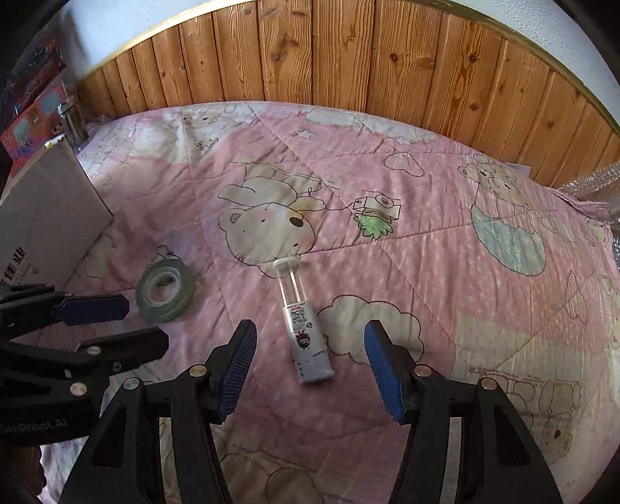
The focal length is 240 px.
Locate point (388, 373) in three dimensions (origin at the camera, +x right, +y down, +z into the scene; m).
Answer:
(0.030, 0.044, 0.081)

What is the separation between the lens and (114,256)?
0.173 m

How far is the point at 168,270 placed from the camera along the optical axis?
0.158 metres

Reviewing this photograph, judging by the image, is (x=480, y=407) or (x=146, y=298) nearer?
(x=480, y=407)

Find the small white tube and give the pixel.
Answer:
[303,328]

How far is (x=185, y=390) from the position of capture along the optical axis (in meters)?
0.063

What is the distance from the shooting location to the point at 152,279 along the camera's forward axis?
0.155 metres

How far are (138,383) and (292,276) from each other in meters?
0.115

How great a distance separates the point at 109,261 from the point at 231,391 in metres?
0.194

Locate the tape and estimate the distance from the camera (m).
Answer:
(165, 289), 0.156 m

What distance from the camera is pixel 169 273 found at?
0.516 feet

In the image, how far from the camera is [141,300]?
0.147 m

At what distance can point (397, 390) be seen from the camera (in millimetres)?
70

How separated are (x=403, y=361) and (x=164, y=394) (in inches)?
3.53

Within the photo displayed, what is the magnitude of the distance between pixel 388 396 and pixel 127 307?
177 mm

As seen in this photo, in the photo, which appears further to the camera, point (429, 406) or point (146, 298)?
point (146, 298)

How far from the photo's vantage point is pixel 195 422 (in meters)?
0.051

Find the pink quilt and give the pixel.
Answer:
[445,240]

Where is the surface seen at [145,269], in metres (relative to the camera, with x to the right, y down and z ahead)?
(-0.138, 0.008, 0.164)
